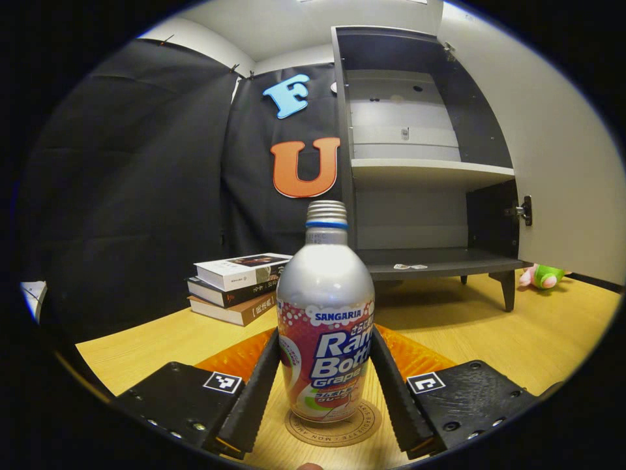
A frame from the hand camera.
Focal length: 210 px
Guess how far the spot at 201,286 is from the lens.
1. 40.3 centimetres
2. 19.4 centimetres
3. 83.6 centimetres
1
Tell me how far into the scene the spot at 462,220 sits, measured from the camera.
1. 48.0 centimetres
2. 101.7 centimetres
1
What distance is the spot at 299,301 from the camera at?
1. 3.9 centimetres
2. 9.6 centimetres
3. 2.5 centimetres
4. 6.1 centimetres
2
Of the spot at 422,288 and the spot at 176,189, is the latter farther from the camera?
1. No
2. Yes
2
I want to know how far the spot at 257,290 is from the camera.
1. 21.1 centimetres
2. 43.5 centimetres
3. 185.8 centimetres
4. 89.9 centimetres
2
In the actual world, the spot at 462,220 is how far from the spot at 288,175?
1. 96.2 centimetres
2. 43.1 centimetres
3. 28.8 centimetres
4. 64.4 centimetres
4
Could you work out the distance between the spot at 176,189 and the spot at 201,286?
1. 28.7 centimetres
2. 50.7 centimetres
2
distance from the spot at 422,288 to the spot at 299,301?
1. 34.0 centimetres
2. 52.7 centimetres
2
